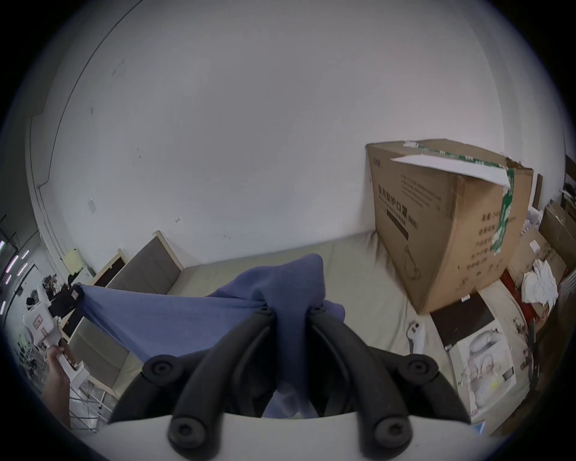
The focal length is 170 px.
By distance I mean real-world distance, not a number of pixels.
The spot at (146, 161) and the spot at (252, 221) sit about 88cm from each other.
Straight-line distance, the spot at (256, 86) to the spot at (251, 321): 93cm.
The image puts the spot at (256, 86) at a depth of 63cm.
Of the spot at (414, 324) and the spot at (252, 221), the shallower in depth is the spot at (414, 324).
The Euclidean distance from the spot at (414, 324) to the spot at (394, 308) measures 11cm.
